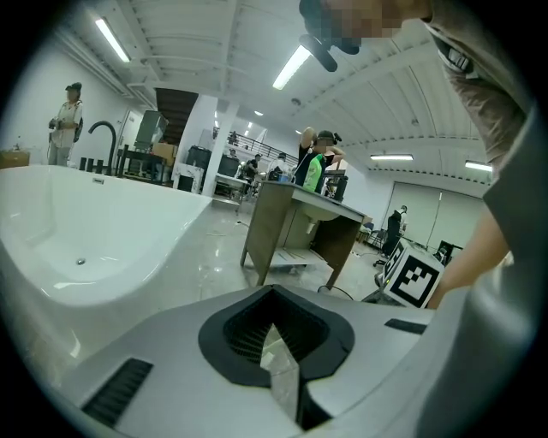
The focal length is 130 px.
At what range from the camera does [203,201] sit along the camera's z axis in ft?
1.79

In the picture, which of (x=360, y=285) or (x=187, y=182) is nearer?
(x=360, y=285)

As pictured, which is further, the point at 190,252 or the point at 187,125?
the point at 187,125

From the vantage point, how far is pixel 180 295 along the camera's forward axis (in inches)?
8.57

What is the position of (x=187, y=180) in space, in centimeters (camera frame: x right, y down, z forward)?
(-159.8, -72.7, 207.3)

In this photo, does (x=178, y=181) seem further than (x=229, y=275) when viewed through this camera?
Yes

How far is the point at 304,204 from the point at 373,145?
3.77 meters

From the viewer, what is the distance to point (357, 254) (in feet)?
8.14

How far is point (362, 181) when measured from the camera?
4684mm

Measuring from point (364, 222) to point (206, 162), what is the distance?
5.52m

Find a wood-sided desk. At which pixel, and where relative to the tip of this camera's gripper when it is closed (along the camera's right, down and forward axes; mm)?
(294,227), offset (188, 22, 1135)

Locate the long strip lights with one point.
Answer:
(293, 66)

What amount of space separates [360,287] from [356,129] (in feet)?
11.27

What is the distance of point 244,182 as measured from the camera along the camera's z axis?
2.75m

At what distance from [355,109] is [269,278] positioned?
132.11 inches

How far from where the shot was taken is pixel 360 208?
470.4 cm

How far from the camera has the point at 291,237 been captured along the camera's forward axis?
126.1cm

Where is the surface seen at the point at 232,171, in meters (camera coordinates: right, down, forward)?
(-1.045, -1.186, 3.007)

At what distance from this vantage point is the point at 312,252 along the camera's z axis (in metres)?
1.33
